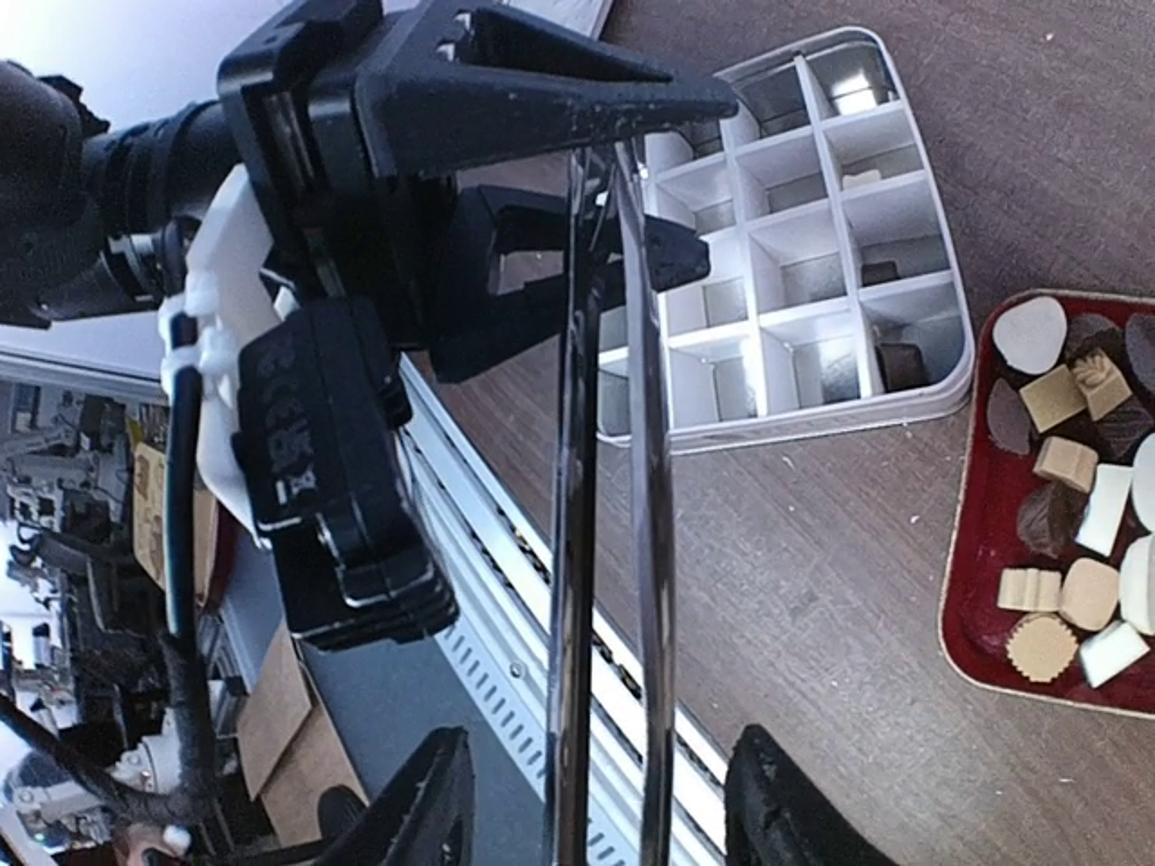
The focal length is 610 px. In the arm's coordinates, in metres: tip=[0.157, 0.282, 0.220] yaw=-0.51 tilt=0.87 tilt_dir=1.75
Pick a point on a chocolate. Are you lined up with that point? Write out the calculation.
Chocolate: at (1053, 509)
Where the gripper would land if lowered vertically: (868, 619)
Error right in the picture ≈ 0.087 m
Error up in the picture ≈ 0.041 m
Picture right, in the arm's axes = (cos(yaw), sin(yaw)) = (cos(-0.51), sin(-0.51)) = (0.873, -0.488)
Picture up, in the arm's axes = (-sin(yaw), cos(yaw)) = (0.488, 0.873)
Move = error right × picture right + error up × picture up = 0.087 × (0.873, -0.488) + 0.041 × (0.488, 0.873) = (0.096, -0.007) m
New position = tip + move = (0.157, 0.282) + (0.096, -0.007) = (0.253, 0.275) m
Length of the move = √(0.096² + (-0.007)²) = 0.096 m
Lined up (within 0.02 m)? 0.096 ≥ 0.02, so no
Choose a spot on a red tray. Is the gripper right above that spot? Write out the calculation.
Red tray: at (1000, 479)
Where the gripper would land if lowered vertically: (868, 619)
Error right in the picture ≈ 0.066 m
Error up in the picture ≈ 0.058 m
Picture right, in the arm's axes = (cos(yaw), sin(yaw)) = (cos(-0.51), sin(-0.51)) = (0.873, -0.488)
Picture up, in the arm's axes = (-sin(yaw), cos(yaw)) = (0.488, 0.873)
Move = error right × picture right + error up × picture up = 0.066 × (0.873, -0.488) + 0.058 × (0.488, 0.873) = (0.086, 0.018) m
New position = tip + move = (0.157, 0.282) + (0.086, 0.018) = (0.243, 0.300) m
Length of the move = √(0.086² + 0.018²) = 0.088 m
Lined up (within 0.02 m)? 0.088 ≥ 0.02, so no
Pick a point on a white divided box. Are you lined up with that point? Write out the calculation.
White divided box: at (827, 275)
Where the gripper would land if lowered vertically: (868, 619)
Error right in the picture ≈ -0.001 m
Error up in the picture ≈ 0.166 m
Picture right, in the arm's axes = (cos(yaw), sin(yaw)) = (cos(-0.51), sin(-0.51)) = (0.873, -0.488)
Picture up, in the arm's axes = (-sin(yaw), cos(yaw)) = (0.488, 0.873)
Move = error right × picture right + error up × picture up = -0.001 × (0.873, -0.488) + 0.166 × (0.488, 0.873) = (0.080, 0.145) m
New position = tip + move = (0.157, 0.282) + (0.080, 0.145) = (0.237, 0.427) m
Length of the move = √(0.080² + 0.145²) = 0.166 m
Lined up (within 0.02 m)? 0.166 ≥ 0.02, so no
